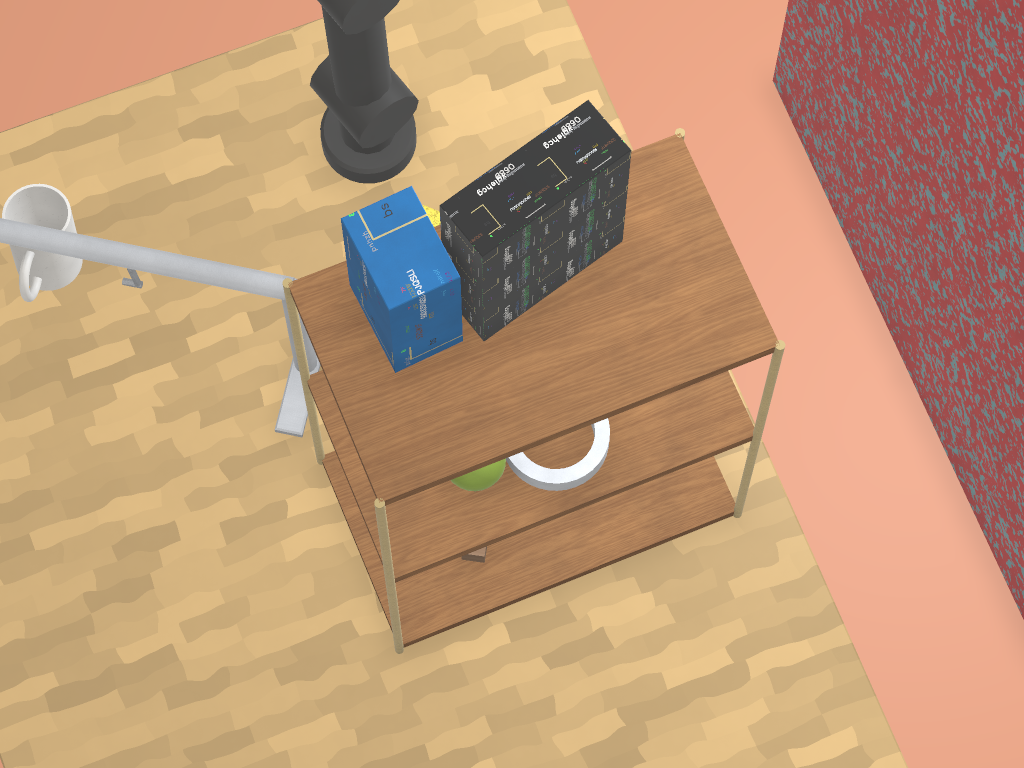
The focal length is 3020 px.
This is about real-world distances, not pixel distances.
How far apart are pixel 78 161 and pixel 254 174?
0.638 ft

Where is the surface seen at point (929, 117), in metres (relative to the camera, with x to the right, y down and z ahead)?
(0.478, -0.305, 3.455)

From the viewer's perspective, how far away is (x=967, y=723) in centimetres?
380.5

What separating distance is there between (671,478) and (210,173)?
0.613m

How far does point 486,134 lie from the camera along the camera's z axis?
333.2cm

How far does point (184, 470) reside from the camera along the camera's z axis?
320.4 cm

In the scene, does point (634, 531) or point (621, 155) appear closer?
point (621, 155)

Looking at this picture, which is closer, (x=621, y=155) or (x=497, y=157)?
(x=621, y=155)

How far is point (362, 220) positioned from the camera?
255.9 cm

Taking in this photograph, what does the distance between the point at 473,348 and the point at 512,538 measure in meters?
0.513

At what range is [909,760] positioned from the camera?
3790 millimetres

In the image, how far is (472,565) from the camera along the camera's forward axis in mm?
3155

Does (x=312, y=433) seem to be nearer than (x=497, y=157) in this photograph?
Yes

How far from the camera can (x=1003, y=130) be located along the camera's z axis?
321.3 cm

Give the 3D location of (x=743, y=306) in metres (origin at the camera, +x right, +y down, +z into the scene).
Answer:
(0.207, -0.069, 2.704)

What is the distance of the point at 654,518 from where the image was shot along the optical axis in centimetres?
317.2

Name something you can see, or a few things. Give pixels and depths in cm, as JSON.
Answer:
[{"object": "mug", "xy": [37, 262], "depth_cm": 310.3}]

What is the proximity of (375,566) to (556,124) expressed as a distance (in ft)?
2.500
